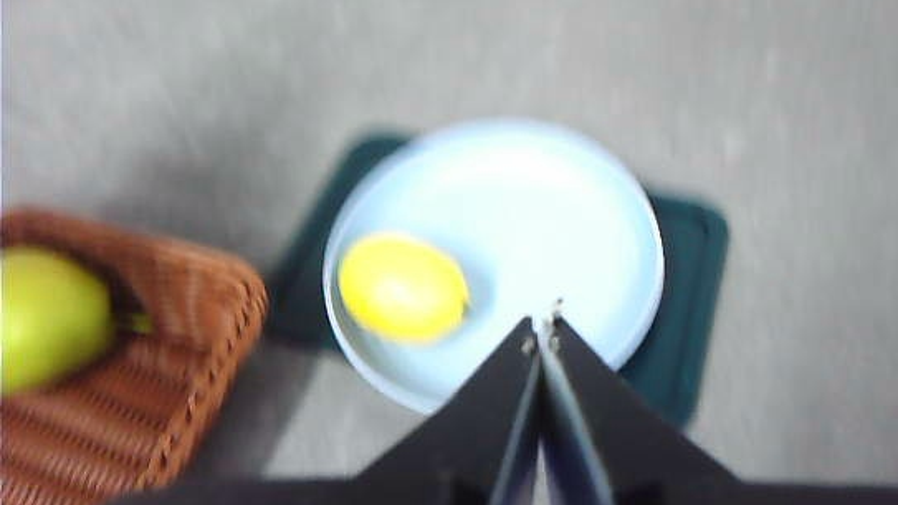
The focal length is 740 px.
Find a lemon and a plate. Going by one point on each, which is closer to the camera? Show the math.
Lemon: pixel (402, 287), depth ~ 39.4 cm
Plate: pixel (530, 211), depth ~ 47.6 cm
Depths: 39.4 < 47.6
Closer: lemon
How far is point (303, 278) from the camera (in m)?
0.464
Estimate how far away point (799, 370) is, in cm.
41.8
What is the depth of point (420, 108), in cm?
55.5
